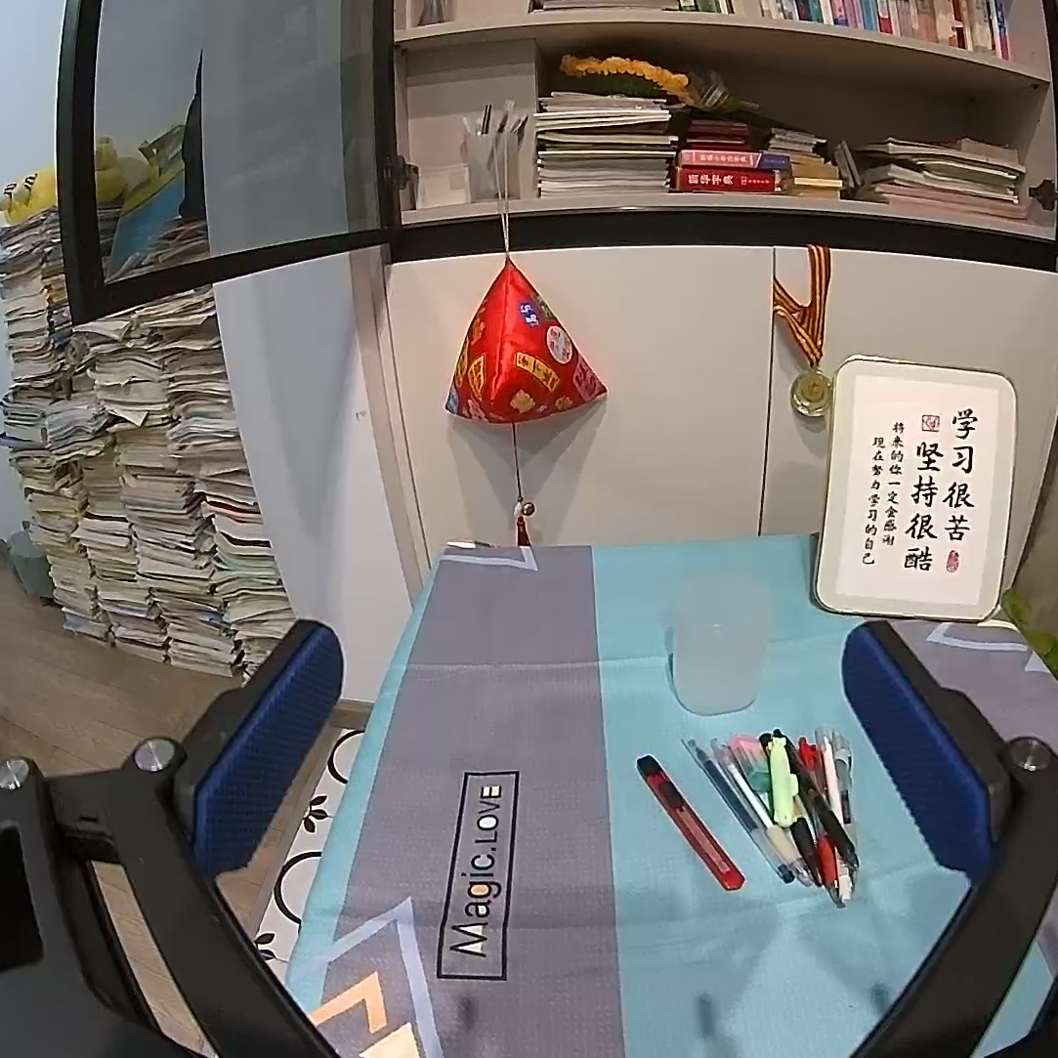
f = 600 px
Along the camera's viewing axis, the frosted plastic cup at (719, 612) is 0.418 m out.
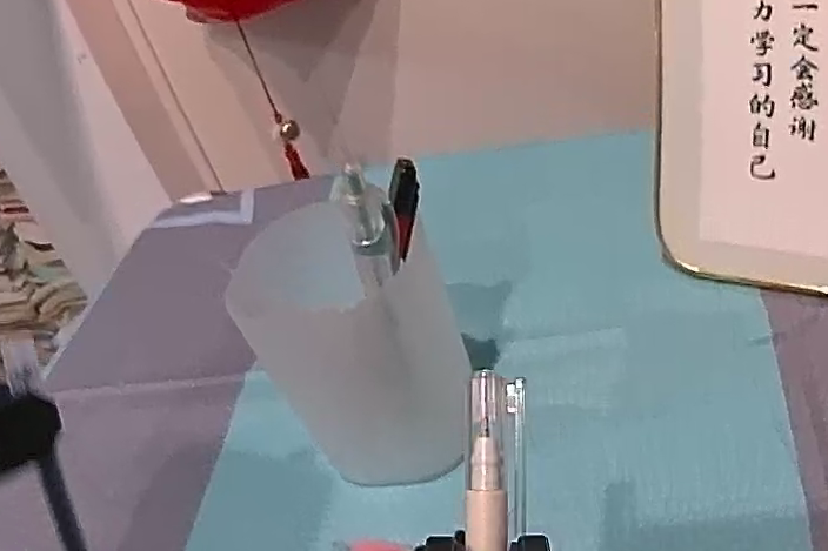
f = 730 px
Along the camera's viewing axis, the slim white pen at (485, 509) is 0.125 m out.
